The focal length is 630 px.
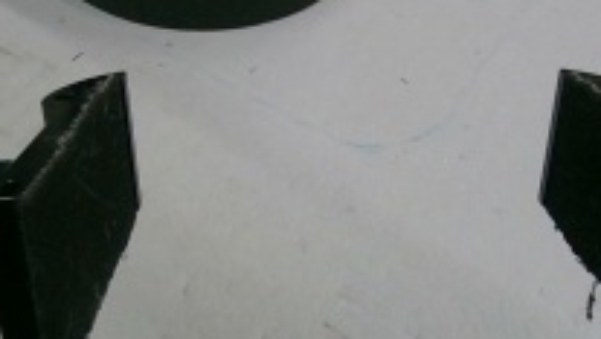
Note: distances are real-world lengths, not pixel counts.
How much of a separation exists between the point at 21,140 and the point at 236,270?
9.4cm

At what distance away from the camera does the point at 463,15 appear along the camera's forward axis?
0.282 m

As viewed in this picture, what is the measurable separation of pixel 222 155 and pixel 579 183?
0.141 metres

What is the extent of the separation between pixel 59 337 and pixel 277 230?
122 millimetres

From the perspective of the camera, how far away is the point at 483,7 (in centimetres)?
28.7

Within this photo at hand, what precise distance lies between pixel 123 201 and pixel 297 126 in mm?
127

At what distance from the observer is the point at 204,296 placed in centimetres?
18.6

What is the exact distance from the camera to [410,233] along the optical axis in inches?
8.08

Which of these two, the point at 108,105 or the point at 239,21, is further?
the point at 239,21

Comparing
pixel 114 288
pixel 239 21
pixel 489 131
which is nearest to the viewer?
pixel 114 288

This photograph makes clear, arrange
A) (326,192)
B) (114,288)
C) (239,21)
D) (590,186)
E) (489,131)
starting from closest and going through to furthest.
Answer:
(590,186) < (114,288) < (326,192) < (489,131) < (239,21)

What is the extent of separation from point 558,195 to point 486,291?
0.091 metres

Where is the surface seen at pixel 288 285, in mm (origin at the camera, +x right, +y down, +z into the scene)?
(-4, 35, 191)

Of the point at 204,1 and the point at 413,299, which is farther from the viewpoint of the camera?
the point at 204,1

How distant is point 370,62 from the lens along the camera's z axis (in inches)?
10.19

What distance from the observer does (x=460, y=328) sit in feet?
0.606

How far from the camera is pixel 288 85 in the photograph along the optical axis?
247mm

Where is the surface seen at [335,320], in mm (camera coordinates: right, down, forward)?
(10, 44, 184)

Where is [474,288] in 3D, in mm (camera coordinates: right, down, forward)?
(53, 36, 193)

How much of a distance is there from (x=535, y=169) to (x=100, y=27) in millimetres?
183

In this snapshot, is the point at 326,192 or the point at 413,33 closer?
the point at 326,192

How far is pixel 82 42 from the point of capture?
0.257 metres

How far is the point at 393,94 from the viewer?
0.810 ft
